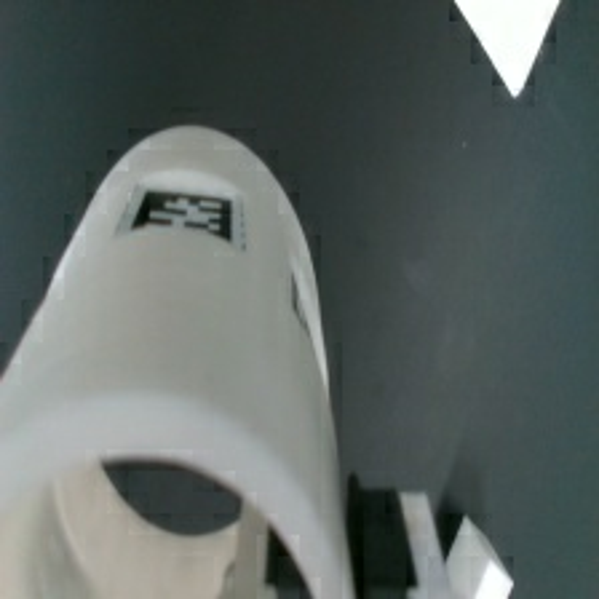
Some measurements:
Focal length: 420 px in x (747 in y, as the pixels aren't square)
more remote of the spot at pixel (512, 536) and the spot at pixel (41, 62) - the spot at pixel (512, 536)
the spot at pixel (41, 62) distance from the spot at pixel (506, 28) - 9.9 in
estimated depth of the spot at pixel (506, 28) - 9.6 in
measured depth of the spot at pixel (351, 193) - 9.6 in
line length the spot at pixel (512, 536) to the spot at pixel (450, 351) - 3.7 in
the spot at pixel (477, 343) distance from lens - 10.6 in
